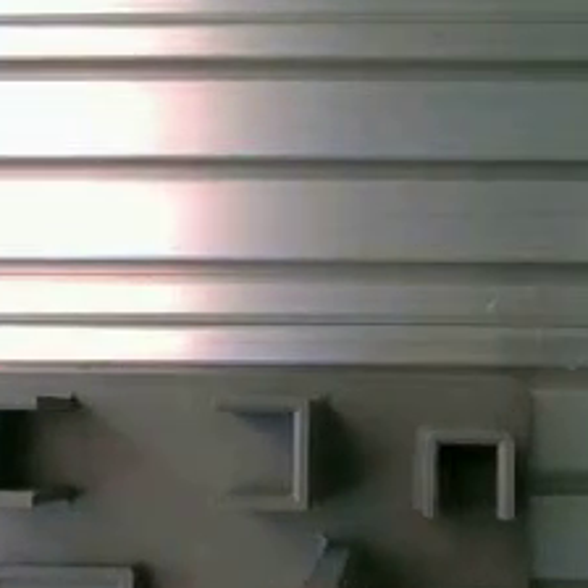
Input: Along the viewing direction, how far away is the grey holder block at column 465, row 465?
Output: Somewhere near 376 millimeters.
Input: From this photo, how wide is the grey holder block at column 465, row 465?
Output: 33 millimeters or so.
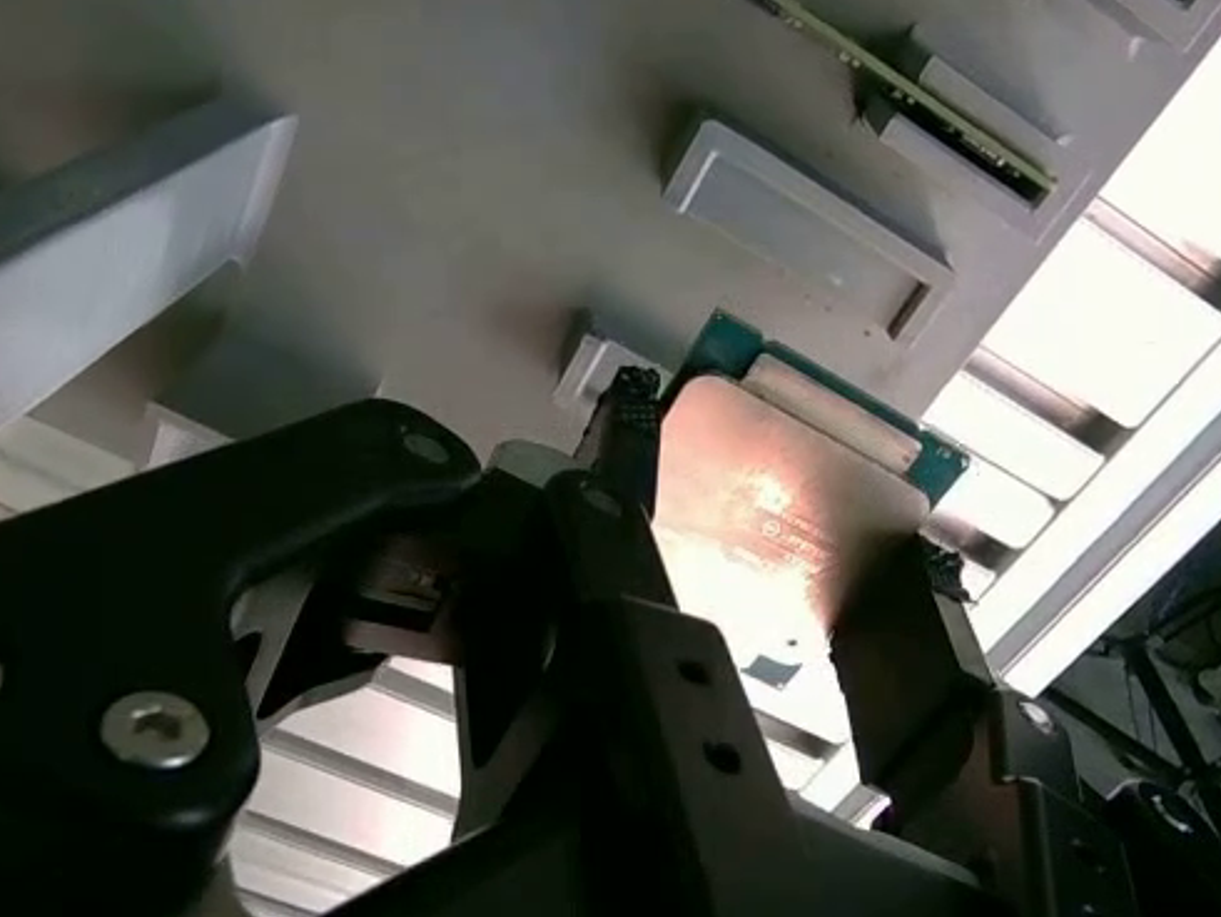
Input: Along the viewing direction, how far away is the grey holder block at column 731, row 183?
Output: Somewhere near 183 millimeters.
